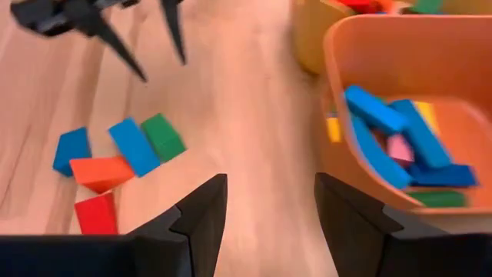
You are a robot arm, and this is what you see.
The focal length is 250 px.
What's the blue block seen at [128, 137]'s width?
approx. 3 centimetres
